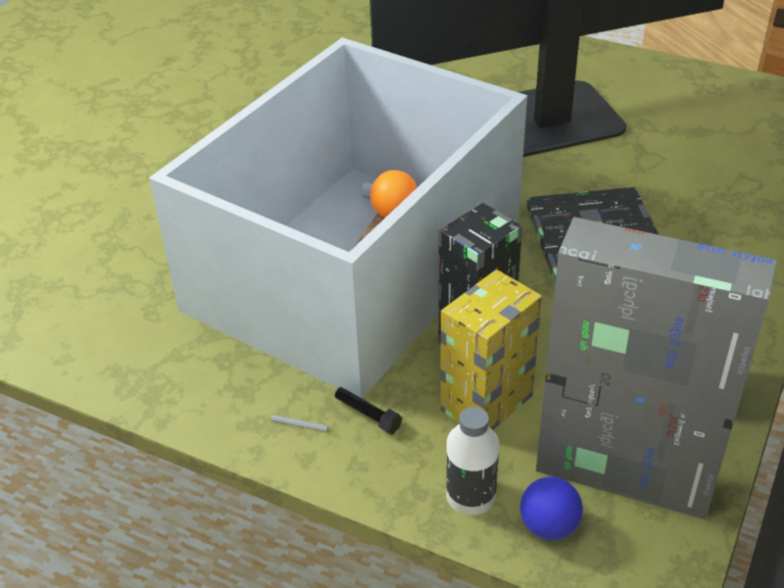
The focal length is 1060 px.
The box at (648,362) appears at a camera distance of 1.04 m.
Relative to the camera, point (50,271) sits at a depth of 1.50 m.
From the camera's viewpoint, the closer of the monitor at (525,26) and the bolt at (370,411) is the bolt.
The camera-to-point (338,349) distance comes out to 1.27 m.
